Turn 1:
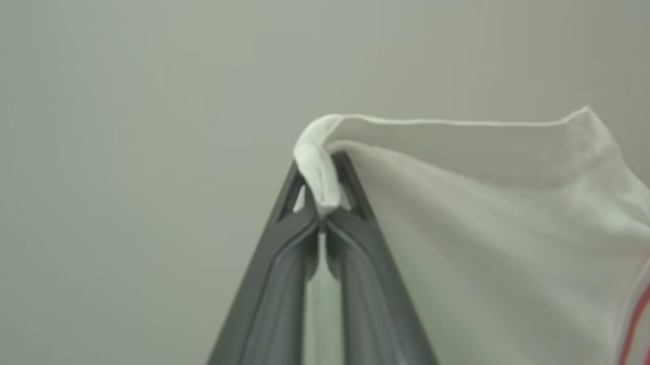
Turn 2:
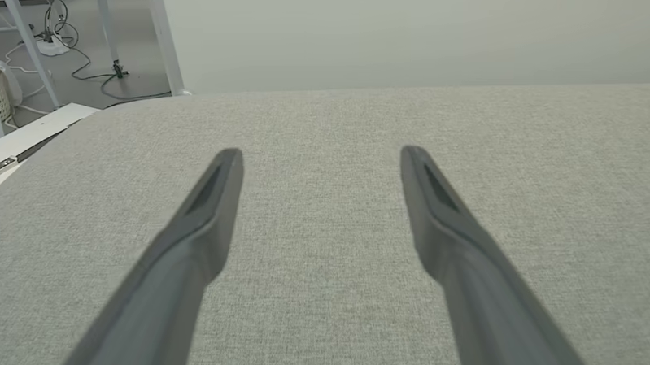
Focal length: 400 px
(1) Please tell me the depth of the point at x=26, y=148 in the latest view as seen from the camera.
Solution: about 715mm
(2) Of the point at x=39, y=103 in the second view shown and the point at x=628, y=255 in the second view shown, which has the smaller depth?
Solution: the point at x=628, y=255 in the second view shown
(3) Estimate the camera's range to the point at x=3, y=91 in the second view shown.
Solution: about 1121mm
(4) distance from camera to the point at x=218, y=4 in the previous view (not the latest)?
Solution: about 350mm
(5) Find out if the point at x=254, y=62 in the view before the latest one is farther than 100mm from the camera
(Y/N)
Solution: Y
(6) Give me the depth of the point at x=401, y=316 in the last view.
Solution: about 218mm
